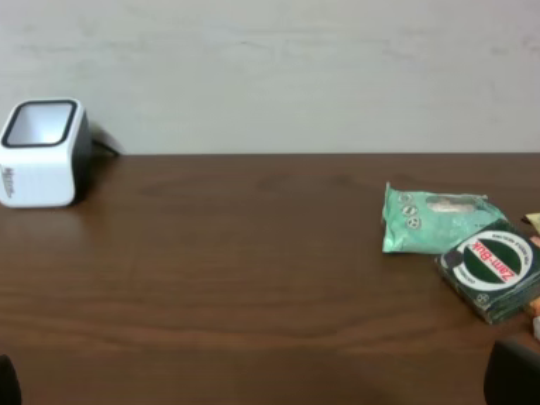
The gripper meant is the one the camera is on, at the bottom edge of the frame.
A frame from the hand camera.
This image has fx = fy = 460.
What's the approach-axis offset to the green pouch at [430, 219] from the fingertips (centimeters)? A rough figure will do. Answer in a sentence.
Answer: Counting only the direction the gripper points, the green pouch at [430, 219] is ahead of the jaw tips by 30cm.
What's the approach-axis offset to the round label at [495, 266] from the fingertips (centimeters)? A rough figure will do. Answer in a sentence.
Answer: Counting only the direction the gripper points, the round label at [495, 266] is ahead of the jaw tips by 23cm.
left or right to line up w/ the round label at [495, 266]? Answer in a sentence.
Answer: The lateral correction needed for the round label at [495, 266] is to the right.
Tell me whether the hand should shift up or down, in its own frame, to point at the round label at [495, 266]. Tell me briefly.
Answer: Shift down.
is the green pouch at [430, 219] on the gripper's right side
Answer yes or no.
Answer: yes
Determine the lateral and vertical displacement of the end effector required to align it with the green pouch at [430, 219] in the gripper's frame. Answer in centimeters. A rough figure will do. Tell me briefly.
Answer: It's 17cm right and 10cm down in the gripper's frame.
